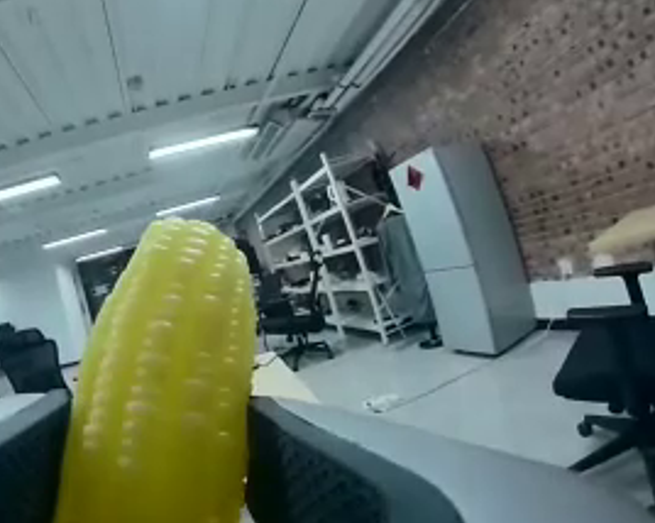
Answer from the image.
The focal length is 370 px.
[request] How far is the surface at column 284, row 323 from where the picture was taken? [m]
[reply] Around 3.93 m
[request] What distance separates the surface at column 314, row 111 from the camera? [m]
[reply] Around 4.04 m
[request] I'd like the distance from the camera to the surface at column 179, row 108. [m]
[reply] Around 3.11 m
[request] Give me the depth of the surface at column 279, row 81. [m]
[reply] Around 3.56 m
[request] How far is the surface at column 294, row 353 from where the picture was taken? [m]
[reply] Around 4.25 m
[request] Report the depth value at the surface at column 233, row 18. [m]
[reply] Around 2.31 m
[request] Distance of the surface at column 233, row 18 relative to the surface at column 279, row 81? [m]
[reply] Around 1.26 m
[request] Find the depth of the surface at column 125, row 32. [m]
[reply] Around 1.90 m
